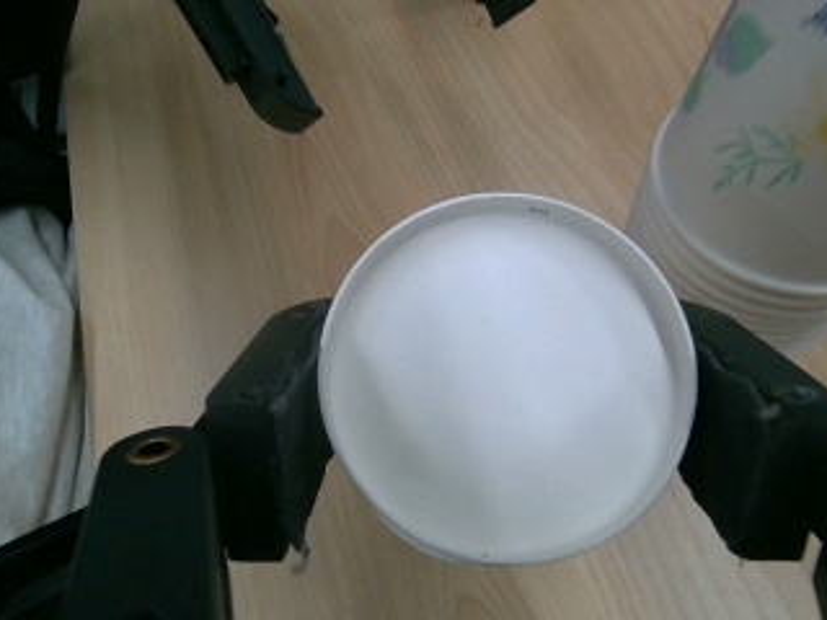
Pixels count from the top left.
How far is the white paper cup at 507,368 from where the picture was taken? 3.2 in.
Across, is the white paper cup at 507,368 bigger than 1.6 in? Yes.
